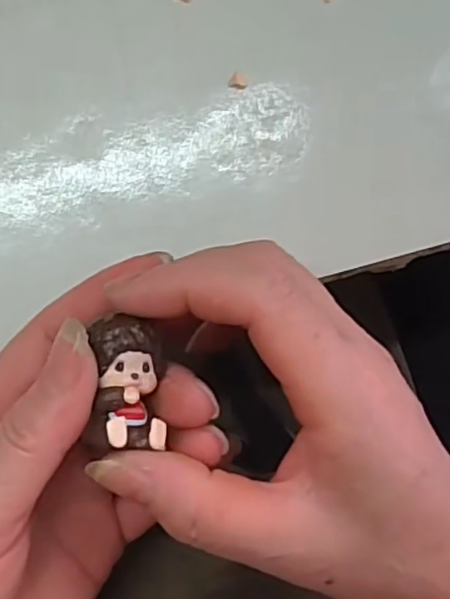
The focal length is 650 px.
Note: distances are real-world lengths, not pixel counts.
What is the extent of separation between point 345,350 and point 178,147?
0.114 meters

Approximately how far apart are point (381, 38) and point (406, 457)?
160 millimetres

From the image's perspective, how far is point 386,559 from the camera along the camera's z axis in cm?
18.4

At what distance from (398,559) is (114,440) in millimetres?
86

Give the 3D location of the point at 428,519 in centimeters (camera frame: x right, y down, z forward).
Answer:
(5.7, 6.2, 18.6)

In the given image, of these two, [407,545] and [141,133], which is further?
[141,133]

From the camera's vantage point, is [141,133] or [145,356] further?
[141,133]

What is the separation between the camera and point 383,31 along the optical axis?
0.821 ft

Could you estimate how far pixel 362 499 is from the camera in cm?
17.8

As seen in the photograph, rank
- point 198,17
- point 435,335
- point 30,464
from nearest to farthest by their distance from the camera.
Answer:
point 30,464 → point 198,17 → point 435,335

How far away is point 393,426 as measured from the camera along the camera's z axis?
181 mm

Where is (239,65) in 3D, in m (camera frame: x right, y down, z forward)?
(0.005, -0.091, 0.249)

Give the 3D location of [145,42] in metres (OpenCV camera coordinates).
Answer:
(-0.031, -0.099, 0.246)

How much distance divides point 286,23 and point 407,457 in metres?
0.167

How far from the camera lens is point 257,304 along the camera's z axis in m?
0.173

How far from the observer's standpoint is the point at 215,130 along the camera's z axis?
24.9 centimetres

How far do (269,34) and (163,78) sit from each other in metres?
0.045

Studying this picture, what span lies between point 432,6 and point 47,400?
20.7 cm

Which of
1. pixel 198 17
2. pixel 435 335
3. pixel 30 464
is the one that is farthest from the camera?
pixel 435 335

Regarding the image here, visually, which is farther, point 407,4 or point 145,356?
point 407,4

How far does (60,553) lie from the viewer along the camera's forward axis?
0.686 ft

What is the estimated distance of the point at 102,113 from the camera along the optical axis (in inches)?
9.73

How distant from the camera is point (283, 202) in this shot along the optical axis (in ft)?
0.819
